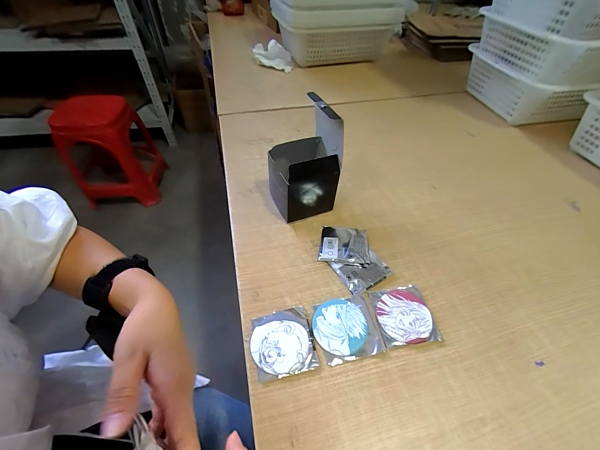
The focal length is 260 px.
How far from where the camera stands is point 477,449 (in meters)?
0.246

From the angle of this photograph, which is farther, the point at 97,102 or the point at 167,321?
the point at 97,102

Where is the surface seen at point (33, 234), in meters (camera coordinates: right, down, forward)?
(-0.267, 0.010, 0.263)

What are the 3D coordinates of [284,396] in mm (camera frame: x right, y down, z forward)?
(-16, 173, 265)

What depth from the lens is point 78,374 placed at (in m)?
0.316

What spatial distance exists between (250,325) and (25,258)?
0.232m

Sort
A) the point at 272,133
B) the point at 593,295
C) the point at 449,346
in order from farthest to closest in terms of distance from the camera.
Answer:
the point at 272,133 > the point at 593,295 > the point at 449,346

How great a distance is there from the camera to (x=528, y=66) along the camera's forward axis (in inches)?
21.79

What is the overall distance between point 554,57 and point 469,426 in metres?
0.669

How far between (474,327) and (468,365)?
48mm

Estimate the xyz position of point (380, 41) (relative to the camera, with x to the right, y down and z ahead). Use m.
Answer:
(0.249, -0.566, 0.811)

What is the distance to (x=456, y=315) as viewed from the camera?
327mm

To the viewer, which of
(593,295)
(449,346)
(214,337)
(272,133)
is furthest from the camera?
(214,337)

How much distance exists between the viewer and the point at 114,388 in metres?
0.177

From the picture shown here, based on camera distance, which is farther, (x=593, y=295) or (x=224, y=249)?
(x=224, y=249)

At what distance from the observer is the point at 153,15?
165.5cm

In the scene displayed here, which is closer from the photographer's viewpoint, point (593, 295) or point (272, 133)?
point (593, 295)

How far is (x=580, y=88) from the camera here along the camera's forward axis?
0.541 metres

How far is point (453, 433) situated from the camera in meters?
0.253

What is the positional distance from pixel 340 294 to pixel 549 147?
630mm

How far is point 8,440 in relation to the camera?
182mm

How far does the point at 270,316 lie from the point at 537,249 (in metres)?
0.409

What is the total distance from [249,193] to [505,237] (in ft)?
1.362
